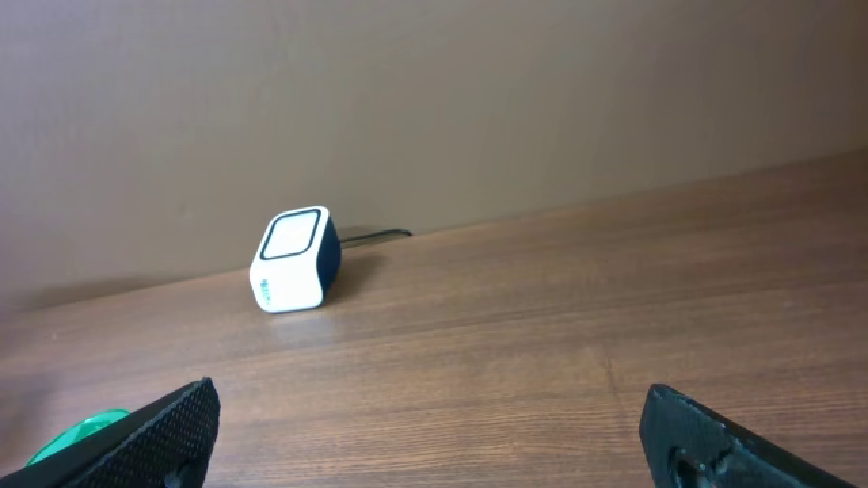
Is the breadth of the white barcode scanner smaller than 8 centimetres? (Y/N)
N

